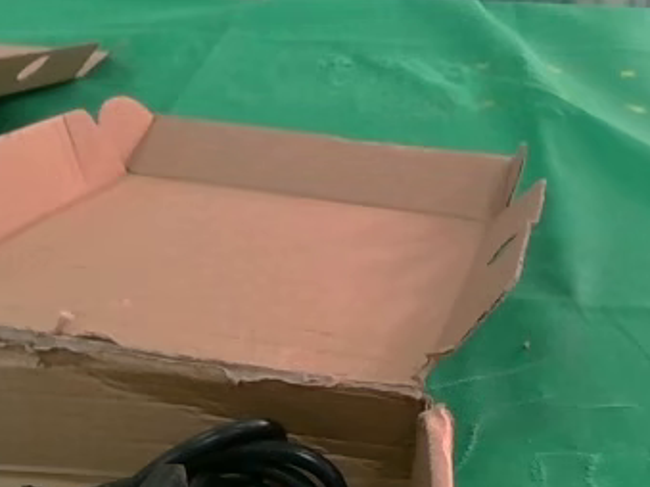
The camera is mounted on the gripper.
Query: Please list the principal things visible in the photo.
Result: Cardboard box, black cable, green sheet, another cardboard piece
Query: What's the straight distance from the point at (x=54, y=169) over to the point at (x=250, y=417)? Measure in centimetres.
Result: 20.6 centimeters
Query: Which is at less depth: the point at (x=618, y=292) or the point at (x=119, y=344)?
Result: the point at (x=119, y=344)
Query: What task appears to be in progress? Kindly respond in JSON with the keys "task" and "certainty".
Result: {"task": "packing or unpacking a cable in a cardboard box", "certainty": "moderate"}
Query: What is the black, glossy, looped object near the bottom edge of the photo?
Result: It appears to be a coiled black cable.
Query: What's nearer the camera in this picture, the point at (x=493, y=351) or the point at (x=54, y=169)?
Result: the point at (x=493, y=351)
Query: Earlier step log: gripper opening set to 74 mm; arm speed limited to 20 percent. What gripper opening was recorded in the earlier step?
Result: The gripper opening was recorded as 74 mm.
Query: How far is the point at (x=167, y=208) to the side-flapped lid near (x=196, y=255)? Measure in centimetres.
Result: 6.5 centimeters
